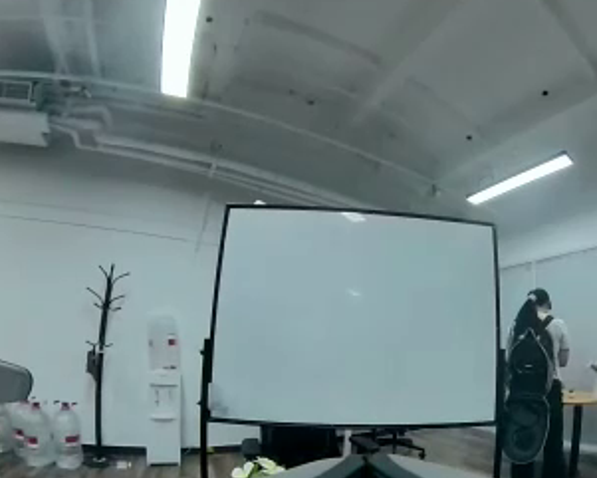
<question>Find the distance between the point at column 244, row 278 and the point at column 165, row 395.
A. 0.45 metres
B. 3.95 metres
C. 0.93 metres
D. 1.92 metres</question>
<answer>D</answer>
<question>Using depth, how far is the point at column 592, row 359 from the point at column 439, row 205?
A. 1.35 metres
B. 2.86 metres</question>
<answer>B</answer>
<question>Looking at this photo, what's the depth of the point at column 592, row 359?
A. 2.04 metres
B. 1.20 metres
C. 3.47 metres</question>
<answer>A</answer>
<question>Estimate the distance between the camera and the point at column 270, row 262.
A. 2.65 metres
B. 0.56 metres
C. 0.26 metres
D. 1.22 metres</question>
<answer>D</answer>
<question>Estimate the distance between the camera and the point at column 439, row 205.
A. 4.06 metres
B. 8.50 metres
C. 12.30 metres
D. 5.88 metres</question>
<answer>A</answer>
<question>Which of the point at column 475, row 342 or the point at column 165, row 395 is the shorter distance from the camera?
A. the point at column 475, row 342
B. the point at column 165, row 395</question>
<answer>A</answer>
